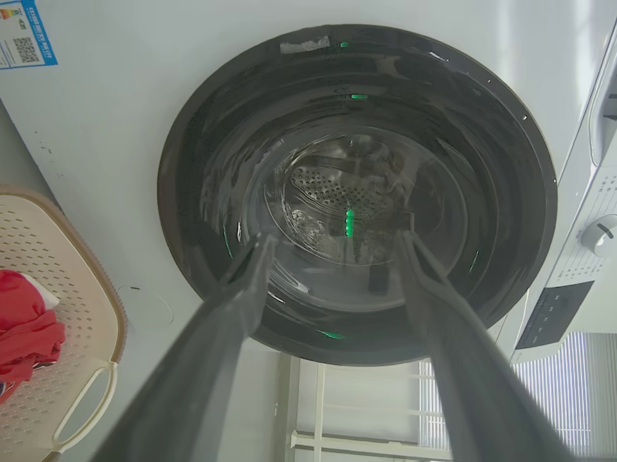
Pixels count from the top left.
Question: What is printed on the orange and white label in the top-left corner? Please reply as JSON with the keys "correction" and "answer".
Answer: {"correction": "The label is blue and white, not orange and white.", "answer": "A QR code is printed on it, among other markings."}

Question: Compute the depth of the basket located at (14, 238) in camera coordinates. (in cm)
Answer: 41.2 cm.

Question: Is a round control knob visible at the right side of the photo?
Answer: Yes, it is.

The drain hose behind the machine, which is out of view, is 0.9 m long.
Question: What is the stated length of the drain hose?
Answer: The drain hose is stated to be 0.9 m long.

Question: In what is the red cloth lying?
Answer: In the perforated basket.

